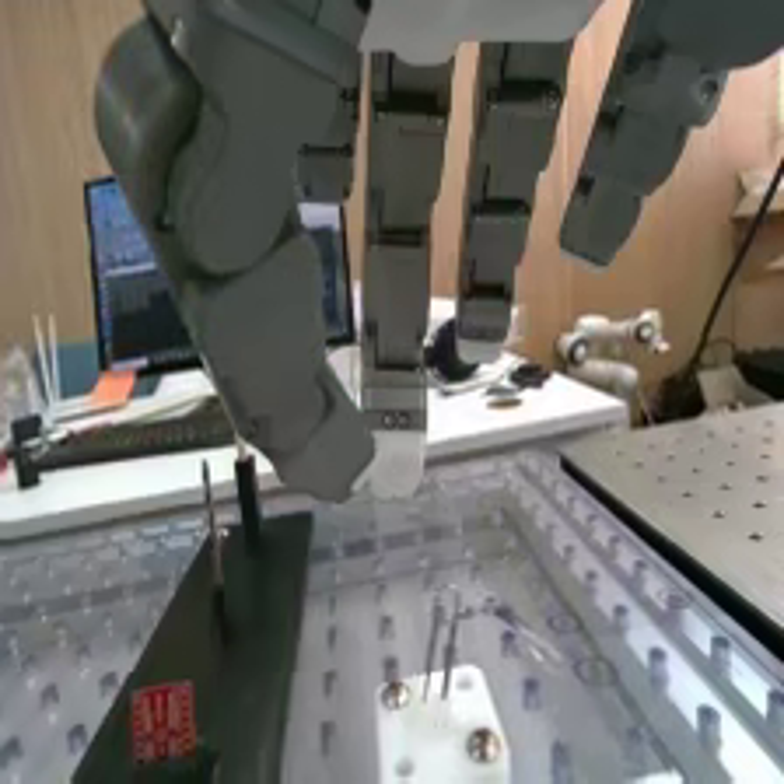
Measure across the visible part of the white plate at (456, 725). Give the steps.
True size ≈ 3.9 cm
Endpoints: (380, 729), (499, 723)
Apparent size = √((499 - 380)² + (729 - 723)²) = 119 px
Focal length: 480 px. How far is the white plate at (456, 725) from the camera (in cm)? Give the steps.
Depth = focal length · true size / apparent size = 480 · 3.9 / 119 = 15.7 cm
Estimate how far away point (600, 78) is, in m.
2.663
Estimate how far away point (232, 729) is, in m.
0.167
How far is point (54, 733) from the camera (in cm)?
18.8
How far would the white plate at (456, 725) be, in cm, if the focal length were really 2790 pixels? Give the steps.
Depth = focal length · true size / apparent size = 2790 · 3.9 / 119 = 91.4 cm
